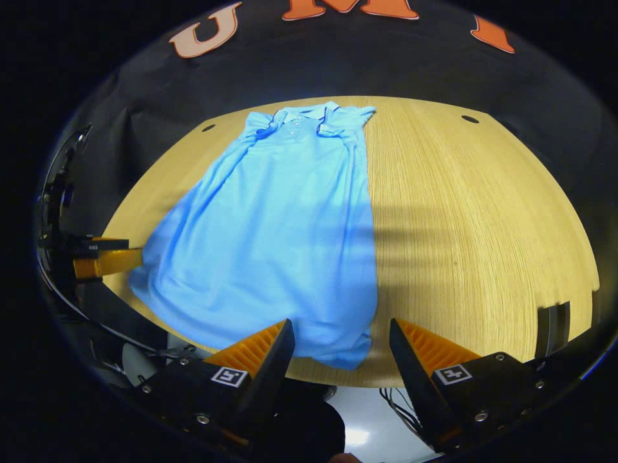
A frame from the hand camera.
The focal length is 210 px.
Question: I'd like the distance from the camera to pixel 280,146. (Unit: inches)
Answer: 14 inches.

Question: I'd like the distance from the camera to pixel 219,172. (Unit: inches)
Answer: 13 inches.

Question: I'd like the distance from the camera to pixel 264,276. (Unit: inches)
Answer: 8 inches.

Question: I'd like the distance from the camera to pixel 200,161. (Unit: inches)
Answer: 16 inches.

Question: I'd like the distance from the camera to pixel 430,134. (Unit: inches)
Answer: 12 inches.

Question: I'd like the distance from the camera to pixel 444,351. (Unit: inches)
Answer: 3 inches.

